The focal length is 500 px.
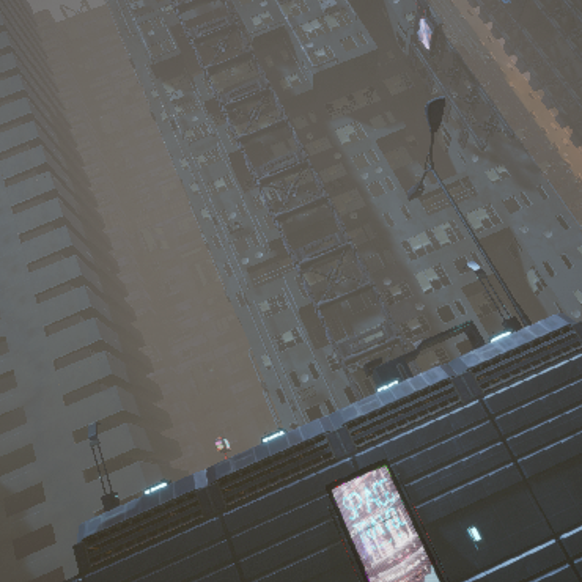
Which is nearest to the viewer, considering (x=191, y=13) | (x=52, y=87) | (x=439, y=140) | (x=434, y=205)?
(x=434, y=205)

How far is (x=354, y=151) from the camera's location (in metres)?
43.8

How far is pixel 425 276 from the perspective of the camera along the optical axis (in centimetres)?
3875

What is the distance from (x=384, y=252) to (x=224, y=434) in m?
38.6

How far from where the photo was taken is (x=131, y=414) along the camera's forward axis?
38.3 m

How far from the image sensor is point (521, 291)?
41664 millimetres

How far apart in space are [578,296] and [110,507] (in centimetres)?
3429

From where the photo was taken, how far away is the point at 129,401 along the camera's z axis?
38844 millimetres

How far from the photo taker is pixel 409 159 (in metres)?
44.9

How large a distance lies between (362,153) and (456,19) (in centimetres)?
5215

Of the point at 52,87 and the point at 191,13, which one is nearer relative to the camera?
the point at 191,13

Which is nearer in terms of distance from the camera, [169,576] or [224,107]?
[169,576]

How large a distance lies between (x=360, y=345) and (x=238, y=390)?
127 ft

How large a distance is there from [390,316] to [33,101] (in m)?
41.0

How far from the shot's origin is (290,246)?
1479 inches

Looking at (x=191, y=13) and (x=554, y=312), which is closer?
(x=554, y=312)

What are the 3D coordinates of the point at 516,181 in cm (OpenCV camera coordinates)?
(1826, -860, 4115)

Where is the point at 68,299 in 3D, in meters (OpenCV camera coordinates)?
(-17.66, 0.91, 40.78)

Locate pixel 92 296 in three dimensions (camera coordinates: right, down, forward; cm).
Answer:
(-1613, 67, 4164)

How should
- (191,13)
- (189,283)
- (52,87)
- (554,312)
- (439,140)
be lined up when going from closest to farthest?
(554,312) → (439,140) → (191,13) → (52,87) → (189,283)

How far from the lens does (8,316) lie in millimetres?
40663

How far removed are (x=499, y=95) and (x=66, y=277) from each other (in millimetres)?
64696

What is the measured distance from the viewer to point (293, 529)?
63.7ft
